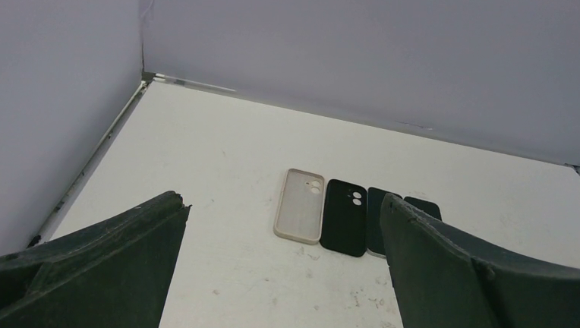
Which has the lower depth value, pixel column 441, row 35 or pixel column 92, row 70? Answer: Pixel column 92, row 70
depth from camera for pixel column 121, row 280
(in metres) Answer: 0.096 m
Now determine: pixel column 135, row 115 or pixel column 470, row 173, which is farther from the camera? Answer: Pixel column 470, row 173
